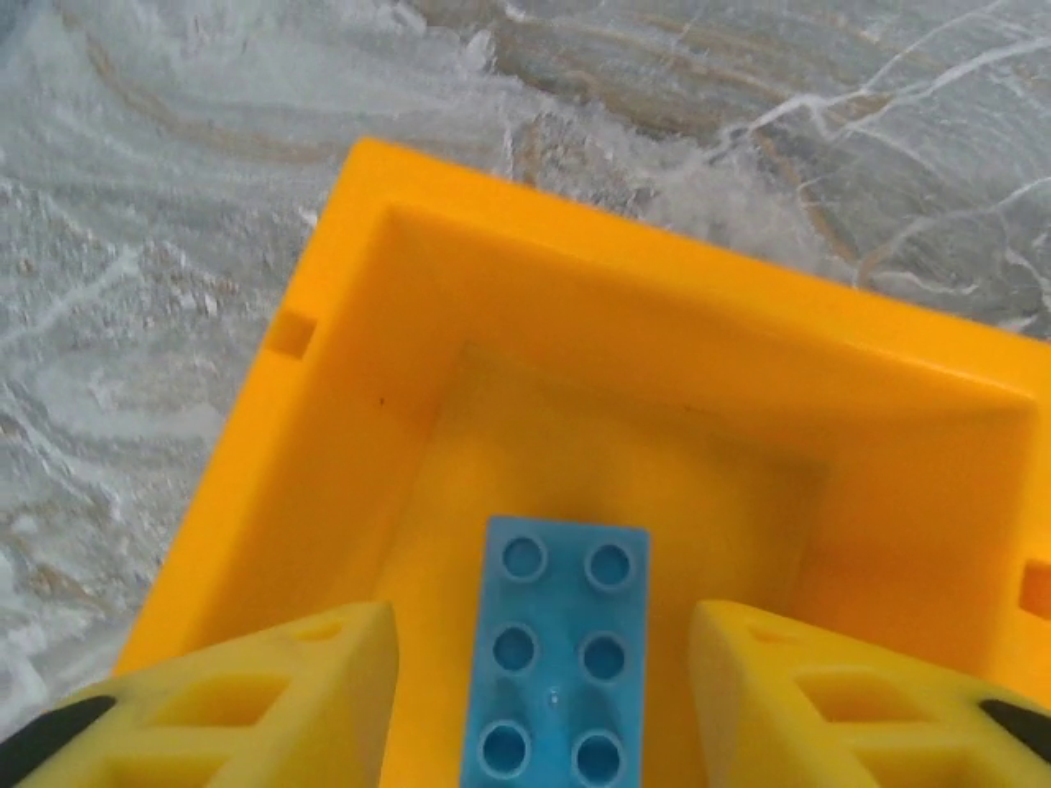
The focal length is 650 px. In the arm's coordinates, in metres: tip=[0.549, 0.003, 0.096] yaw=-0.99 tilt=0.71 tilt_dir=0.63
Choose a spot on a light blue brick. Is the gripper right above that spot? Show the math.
Light blue brick: pixel (559, 659)
Where the gripper would land: (545, 629)
Error right in the image ≈ 0.002 m
Error up in the image ≈ -0.004 m
Image right, in the arm's axes = (cos(yaw), sin(yaw)) = (cos(-0.99), sin(-0.99)) = (0.549, -0.836)
Image up, in the arm's axes = (-sin(yaw), cos(yaw)) = (0.836, 0.549)
Move = error right * image right + error up * image up = 0.002 * (0.549, -0.836) + (-0.004) * (0.836, 0.549) = (-0.002, -0.004) m
New position = tip + move = (0.549, 0.003) + (-0.002, -0.004) = (0.547, -0.001) m
Distance to move = sqrt((-0.002)^2 + (-0.004)^2) = 0.004 m
Lined up (within 0.02 m)? 0.004 < 0.02, so yes
